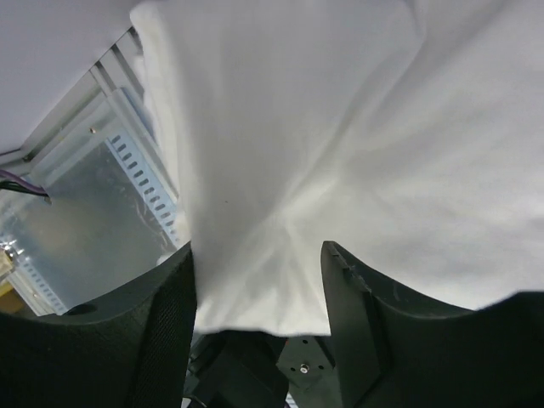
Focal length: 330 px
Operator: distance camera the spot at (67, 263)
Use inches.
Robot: ~20.1 in
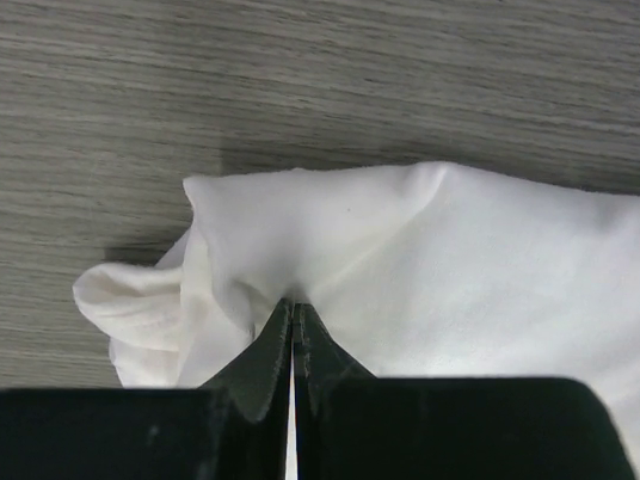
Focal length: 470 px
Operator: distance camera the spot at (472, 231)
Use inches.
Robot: ~5.3 in
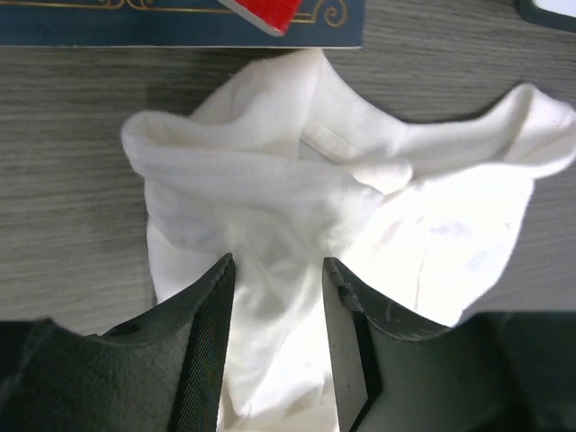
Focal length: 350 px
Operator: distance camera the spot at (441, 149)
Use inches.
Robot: ~7.0 in
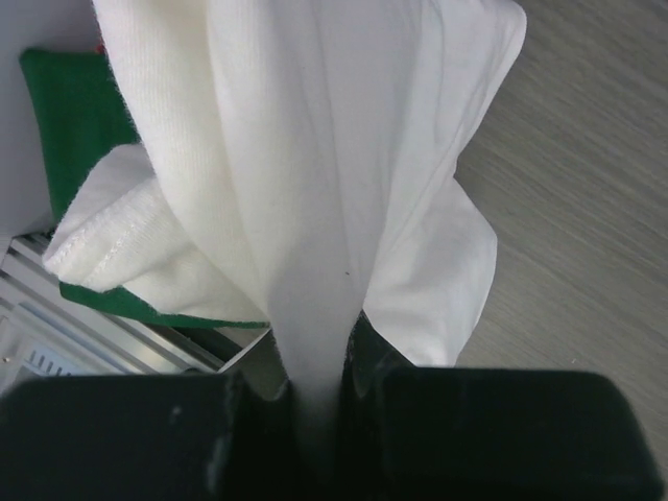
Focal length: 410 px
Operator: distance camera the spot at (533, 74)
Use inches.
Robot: ~12.2 in
